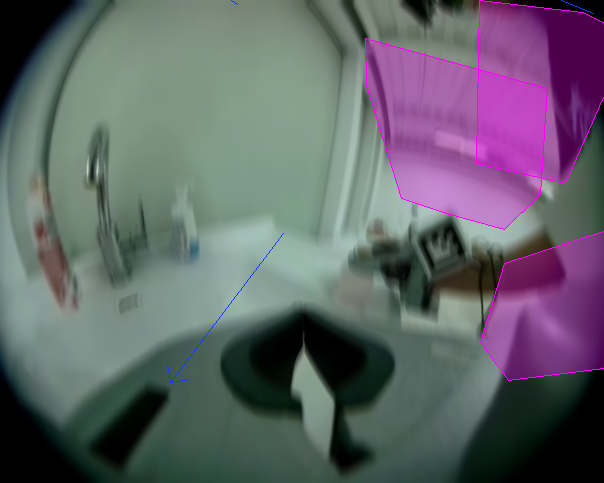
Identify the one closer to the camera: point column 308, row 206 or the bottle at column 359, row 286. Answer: The bottle at column 359, row 286.
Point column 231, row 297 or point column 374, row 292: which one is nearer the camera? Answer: Point column 374, row 292.
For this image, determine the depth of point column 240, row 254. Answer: 38 cm.
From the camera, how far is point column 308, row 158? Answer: 89 cm.
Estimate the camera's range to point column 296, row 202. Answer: 94 cm.
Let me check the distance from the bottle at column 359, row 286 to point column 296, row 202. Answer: 77 cm.
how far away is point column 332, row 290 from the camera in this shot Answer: 30 cm.
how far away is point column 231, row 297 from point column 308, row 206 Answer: 88 cm.
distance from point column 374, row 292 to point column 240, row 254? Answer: 35 cm.
